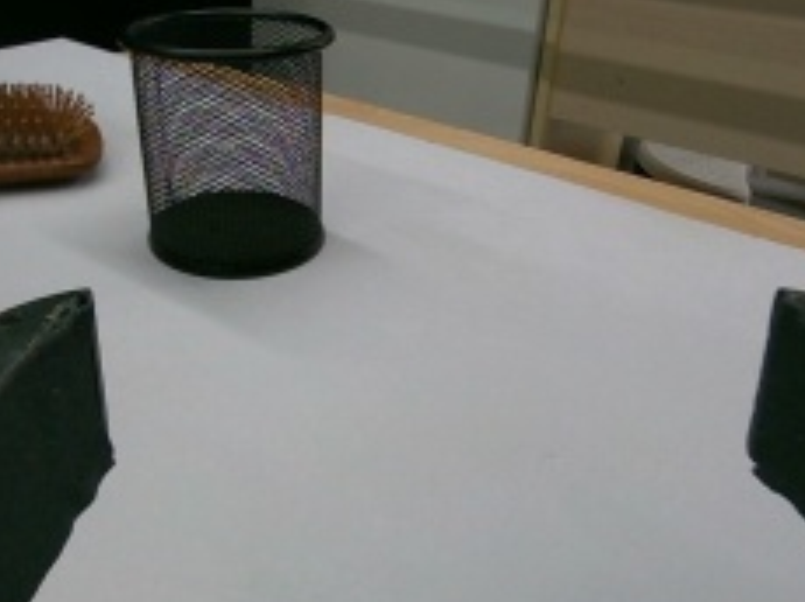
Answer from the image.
At a 16 cm opening, is the cup too wide for the gripper fingers? (Y/N)
Answer: N
Which direction must the cup be moved, horizontally, to be centred in the photograph?
Answer: right
